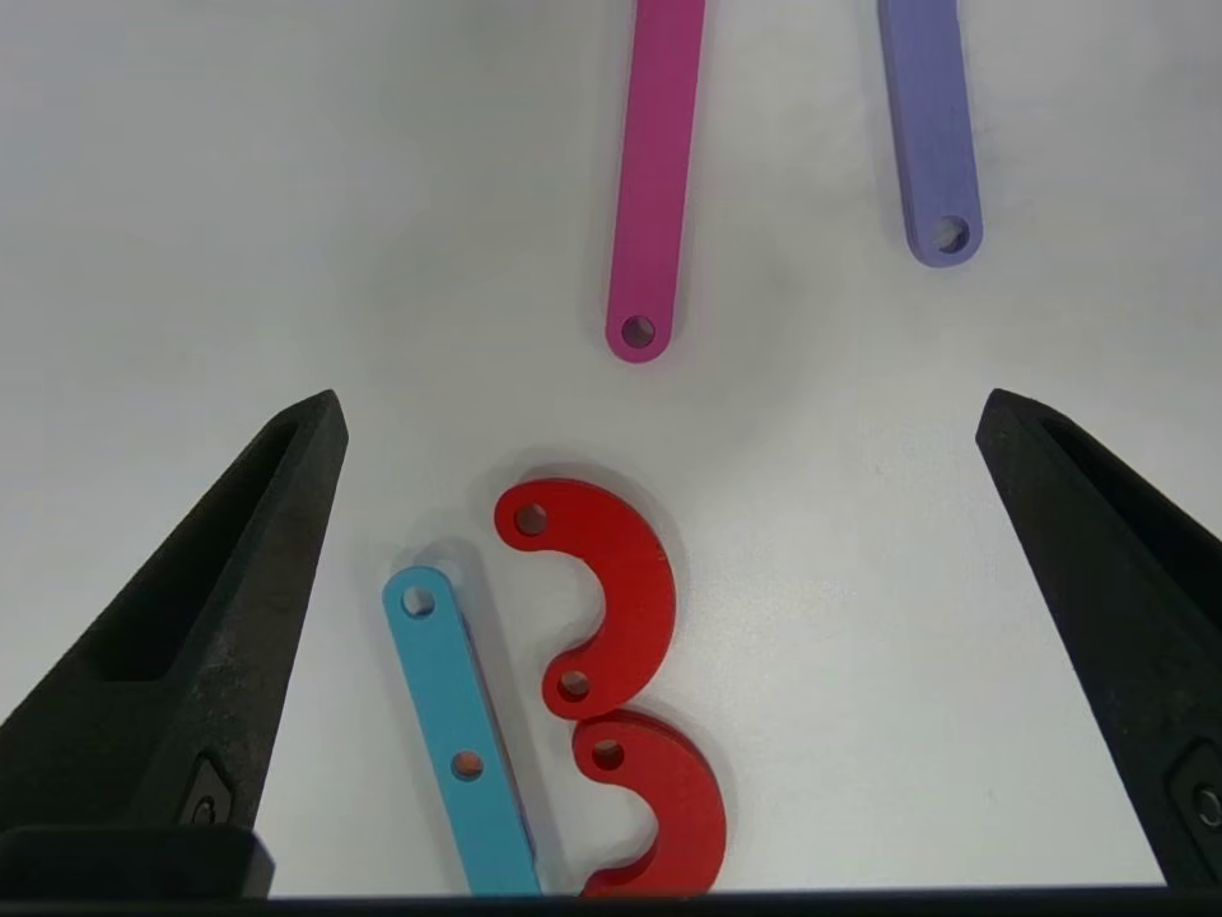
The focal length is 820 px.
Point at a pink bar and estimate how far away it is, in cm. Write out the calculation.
Position in the image: (667, 42)
Opposite edges: (620, 176), (686, 183)
Size in the image = √((686 − 620)² + (183 − 176)²) = 66 px
Actual size ≈ 1.8 cm
Depth = focal length × actual size ÷ size in the image = 820 × 1.8 ÷ 66 = 22.4 cm
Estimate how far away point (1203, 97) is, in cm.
22.1
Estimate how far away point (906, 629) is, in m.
0.239
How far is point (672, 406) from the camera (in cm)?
23.5
